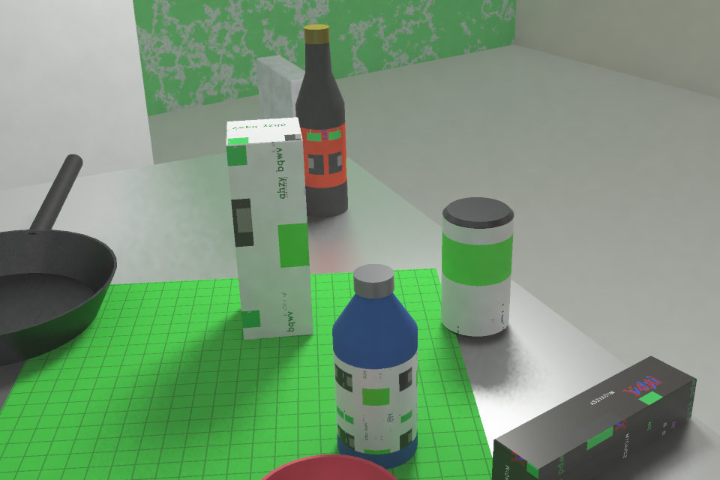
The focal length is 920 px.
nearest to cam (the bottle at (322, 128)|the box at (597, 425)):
the box
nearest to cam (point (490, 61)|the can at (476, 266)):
the can at (476, 266)
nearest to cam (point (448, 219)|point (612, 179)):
point (448, 219)
